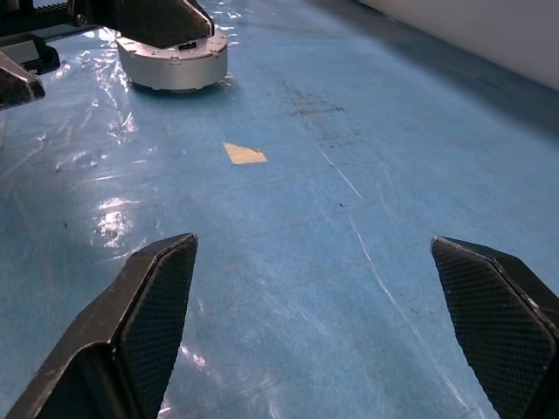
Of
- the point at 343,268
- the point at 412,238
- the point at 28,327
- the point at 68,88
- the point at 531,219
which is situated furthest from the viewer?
the point at 68,88

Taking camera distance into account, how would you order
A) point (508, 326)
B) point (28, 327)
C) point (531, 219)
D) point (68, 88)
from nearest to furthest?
point (508, 326), point (28, 327), point (531, 219), point (68, 88)

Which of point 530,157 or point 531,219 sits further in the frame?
point 530,157

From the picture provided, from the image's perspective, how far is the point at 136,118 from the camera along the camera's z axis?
26.5 cm

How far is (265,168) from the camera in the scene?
9.29 inches

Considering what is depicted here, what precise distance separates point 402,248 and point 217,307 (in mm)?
108

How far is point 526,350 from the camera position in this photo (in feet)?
0.212

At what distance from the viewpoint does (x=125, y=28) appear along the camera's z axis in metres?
0.150

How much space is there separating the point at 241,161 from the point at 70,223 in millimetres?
111

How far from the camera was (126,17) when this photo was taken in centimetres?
14.8

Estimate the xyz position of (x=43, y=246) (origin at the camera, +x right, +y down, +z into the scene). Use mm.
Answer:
(-115, 17, 168)

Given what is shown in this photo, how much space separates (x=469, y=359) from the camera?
0.083 meters

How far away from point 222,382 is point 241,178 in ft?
0.418

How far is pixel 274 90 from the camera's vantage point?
0.333m

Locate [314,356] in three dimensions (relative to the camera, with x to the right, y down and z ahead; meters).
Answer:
(0.016, 0.060, 0.143)

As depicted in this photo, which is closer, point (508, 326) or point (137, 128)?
point (508, 326)

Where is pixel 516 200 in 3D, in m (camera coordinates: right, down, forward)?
(0.171, -0.009, 0.243)

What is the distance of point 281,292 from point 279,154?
0.117 metres

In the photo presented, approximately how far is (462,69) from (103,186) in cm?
46.0

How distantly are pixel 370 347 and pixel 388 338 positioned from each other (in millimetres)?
10

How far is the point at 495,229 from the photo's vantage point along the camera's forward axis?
217 millimetres

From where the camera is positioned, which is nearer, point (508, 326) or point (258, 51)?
point (508, 326)

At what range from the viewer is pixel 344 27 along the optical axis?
1.769ft
